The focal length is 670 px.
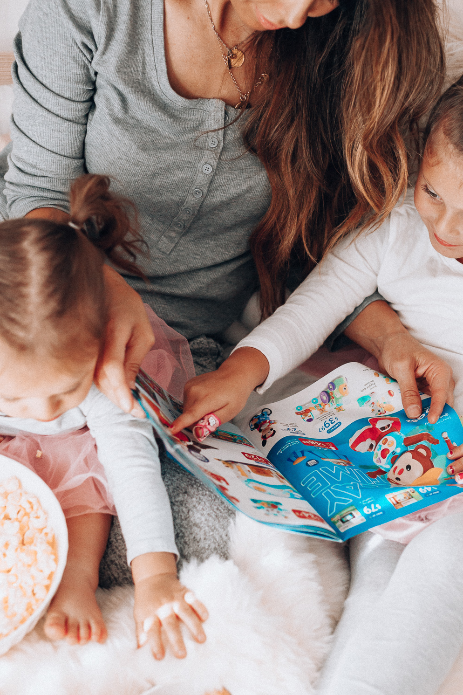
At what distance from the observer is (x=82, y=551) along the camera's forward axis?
2.82ft

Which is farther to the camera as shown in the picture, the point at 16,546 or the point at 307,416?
the point at 307,416

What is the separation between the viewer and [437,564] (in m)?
0.79

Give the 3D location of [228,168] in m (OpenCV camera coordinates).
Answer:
(0.00, -0.27, 1.00)

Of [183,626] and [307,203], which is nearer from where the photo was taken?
[183,626]

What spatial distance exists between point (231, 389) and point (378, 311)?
0.35 meters

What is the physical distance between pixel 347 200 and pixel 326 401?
346mm

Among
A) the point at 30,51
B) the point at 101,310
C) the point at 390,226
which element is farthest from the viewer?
the point at 390,226

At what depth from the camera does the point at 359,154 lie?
97 cm

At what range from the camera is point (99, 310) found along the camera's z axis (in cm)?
76

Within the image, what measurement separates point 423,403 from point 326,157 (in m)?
0.42

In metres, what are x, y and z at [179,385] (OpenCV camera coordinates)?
(-0.08, 0.06, 1.02)

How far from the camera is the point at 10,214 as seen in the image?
983mm

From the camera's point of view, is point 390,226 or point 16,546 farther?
point 390,226

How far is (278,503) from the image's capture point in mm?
836

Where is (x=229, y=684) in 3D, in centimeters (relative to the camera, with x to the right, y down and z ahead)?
(0, 36, 71)

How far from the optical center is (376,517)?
0.87 meters

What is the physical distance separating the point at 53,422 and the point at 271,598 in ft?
1.18

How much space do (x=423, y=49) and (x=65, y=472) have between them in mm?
740

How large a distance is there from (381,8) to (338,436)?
0.59m

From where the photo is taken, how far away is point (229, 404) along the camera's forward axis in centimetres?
93

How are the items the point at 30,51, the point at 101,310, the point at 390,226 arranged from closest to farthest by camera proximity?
the point at 101,310 < the point at 30,51 < the point at 390,226

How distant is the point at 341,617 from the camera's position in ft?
2.79
